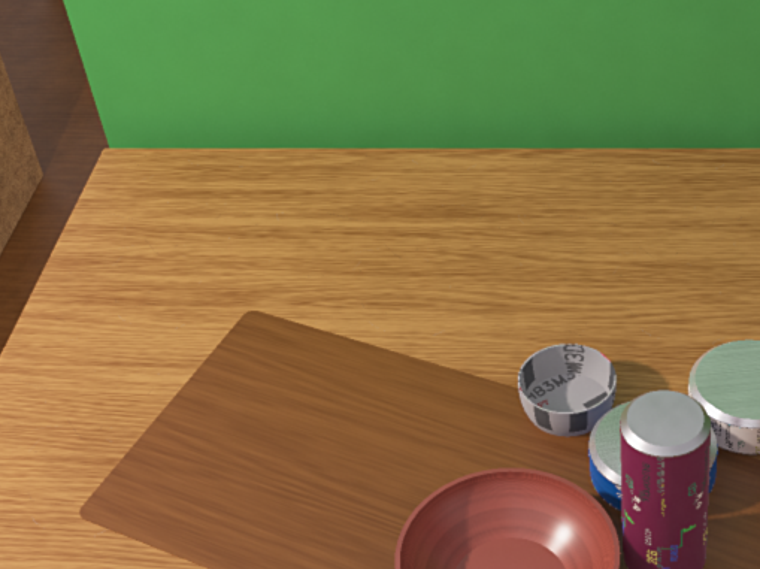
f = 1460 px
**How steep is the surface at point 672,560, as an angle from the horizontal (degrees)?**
90

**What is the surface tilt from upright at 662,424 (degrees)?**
90

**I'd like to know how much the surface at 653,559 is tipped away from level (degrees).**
90

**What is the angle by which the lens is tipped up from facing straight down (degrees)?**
49

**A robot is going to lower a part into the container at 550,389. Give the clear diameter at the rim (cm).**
7

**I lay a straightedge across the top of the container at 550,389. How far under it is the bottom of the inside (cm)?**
3

